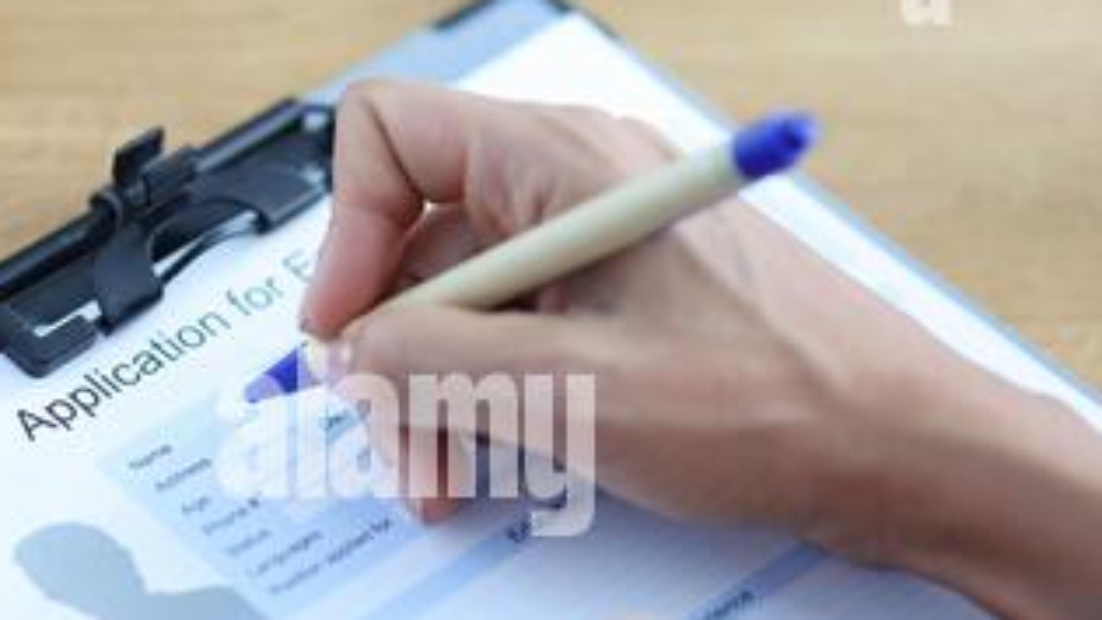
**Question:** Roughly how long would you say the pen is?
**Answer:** About 13.7 centimetres.

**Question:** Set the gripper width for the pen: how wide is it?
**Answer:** About 1.2 centimetres.

